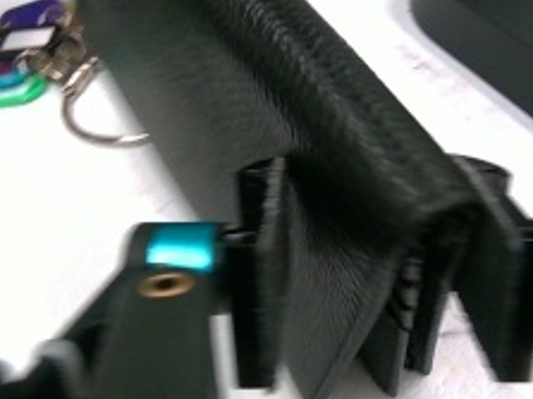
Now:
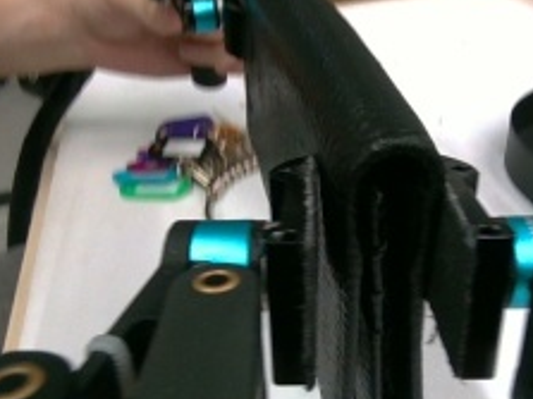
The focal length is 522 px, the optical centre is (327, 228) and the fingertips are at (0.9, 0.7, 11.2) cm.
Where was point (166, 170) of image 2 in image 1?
[11, 71]
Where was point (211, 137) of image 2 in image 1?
[61, 21]
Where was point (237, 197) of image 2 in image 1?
[103, 89]
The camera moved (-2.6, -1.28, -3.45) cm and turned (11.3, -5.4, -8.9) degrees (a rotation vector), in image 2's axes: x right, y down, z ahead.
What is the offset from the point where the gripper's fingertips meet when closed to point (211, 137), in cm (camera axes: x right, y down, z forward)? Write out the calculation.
Match in image 1: (61, 21)
Lens distortion: small
Corrected for the turn = (61, 21) rotated by (-11.3, 5.4, 8.9) degrees = (158, 107)
Shift in x = 158 - 211 = -53 px
Pixels from centre = 158 - 327 = -169 px
Depth = (focal length · move right - pixels from centre · move ahead) / shift = (522 · (-2.6) - (-169) · (-3.45)) / (-53) = (-1357.2 - 583.05) / (-53) = -1940.25 / (-53) = 36.6 cm
Right of the camera = (x - centre x) · depth / focal length = (211 - 327) · 36.6 / 522 = -8.1 cm
Down from the camera = (y - centre y) · depth / focal length = (137 - 228) · 36.6 / 522 = -6.4 cm
Offset = (right, down, depth) - fingertips = (-8.1, -6.4, 36.6) - (0.9, 0.7, 11.2) = (-9.0, -7.1, 25.4) cm
Would closing now pinch that exact spot? no
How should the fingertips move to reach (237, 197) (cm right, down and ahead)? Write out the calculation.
Match in image 1: (103, 89)
Lens distortion: small
Corrected for the turn = (103, 89) rotated by (-11.3, 5.4, 8.9) degrees = (181, 171)
Shift in x = 181 - 237 = -56 px
Pixels from centre = 181 - 327 = -146 px
Depth = (focal length · move right - pixels from centre · move ahead) / shift = (522 · (-2.6) - (-146) · (-3.45)) / (-56) = (-1357.2 - 503.7) / (-56) = -1860.9 / (-56) = 33.2 cm
Right of the camera = (x - centre x) · depth / focal length = (237 - 327) · 33.2 / 522 = -5.7 cm
Down from the camera = (y - centre y) · depth / focal length = (197 - 228) · 33.2 / 522 = -2.0 cm
Offset = (right, down, depth) - fingertips = (-5.7, -2.0, 33.2) - (0.9, 0.7, 11.2) = (-6.6, -2.7, 22.0) cm
Would closing now pinch that exact spot? no
